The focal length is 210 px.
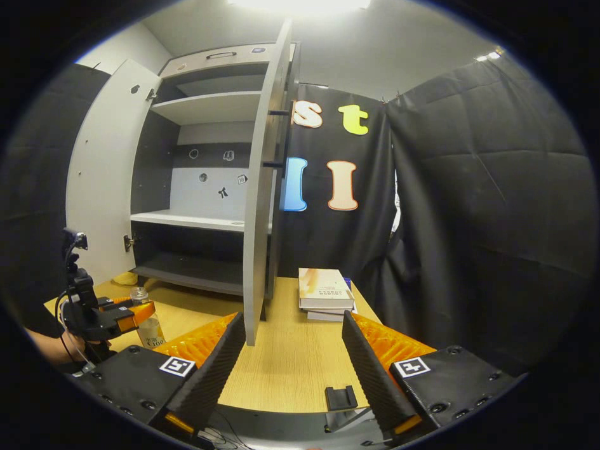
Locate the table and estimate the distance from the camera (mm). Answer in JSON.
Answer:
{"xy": [287, 365], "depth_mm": 386}

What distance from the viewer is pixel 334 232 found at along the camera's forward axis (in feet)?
3.550

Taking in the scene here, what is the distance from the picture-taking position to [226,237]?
30.89 inches

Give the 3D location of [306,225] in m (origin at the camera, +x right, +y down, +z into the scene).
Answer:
(0.033, 0.004, 1.043)

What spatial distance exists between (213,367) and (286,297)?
0.725 meters

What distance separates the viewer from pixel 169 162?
704 millimetres

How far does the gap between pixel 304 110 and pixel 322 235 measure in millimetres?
820

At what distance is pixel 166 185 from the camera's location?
71.4 cm

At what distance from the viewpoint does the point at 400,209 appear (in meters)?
1.023

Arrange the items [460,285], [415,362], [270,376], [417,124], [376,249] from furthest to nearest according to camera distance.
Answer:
[376,249], [417,124], [460,285], [270,376], [415,362]

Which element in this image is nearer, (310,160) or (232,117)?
(232,117)

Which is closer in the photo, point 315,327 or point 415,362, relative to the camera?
point 415,362

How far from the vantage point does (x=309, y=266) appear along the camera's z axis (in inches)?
42.87

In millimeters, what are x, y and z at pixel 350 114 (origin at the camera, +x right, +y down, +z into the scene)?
(320, -779, 1056)

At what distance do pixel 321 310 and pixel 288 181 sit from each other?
2.151 ft

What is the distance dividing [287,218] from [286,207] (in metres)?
0.079

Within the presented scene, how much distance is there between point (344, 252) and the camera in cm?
110.4

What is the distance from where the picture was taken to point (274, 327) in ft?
1.793
